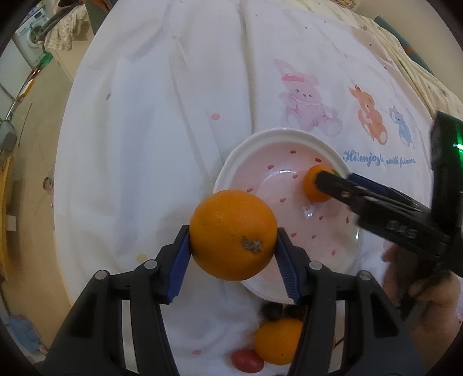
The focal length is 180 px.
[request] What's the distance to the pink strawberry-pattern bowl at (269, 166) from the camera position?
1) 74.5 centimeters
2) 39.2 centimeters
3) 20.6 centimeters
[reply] 3
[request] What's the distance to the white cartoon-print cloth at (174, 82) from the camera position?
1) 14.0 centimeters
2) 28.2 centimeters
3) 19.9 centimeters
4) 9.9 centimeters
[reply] 3
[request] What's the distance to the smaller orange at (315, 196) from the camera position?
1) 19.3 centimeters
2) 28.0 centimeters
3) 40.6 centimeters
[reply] 1
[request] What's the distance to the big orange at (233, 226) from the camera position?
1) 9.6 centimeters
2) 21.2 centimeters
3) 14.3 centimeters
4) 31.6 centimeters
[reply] 1
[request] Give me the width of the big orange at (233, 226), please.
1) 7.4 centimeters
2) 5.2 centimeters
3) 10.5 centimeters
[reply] 2
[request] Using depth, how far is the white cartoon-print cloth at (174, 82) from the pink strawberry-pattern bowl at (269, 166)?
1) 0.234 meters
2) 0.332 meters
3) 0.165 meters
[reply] 3
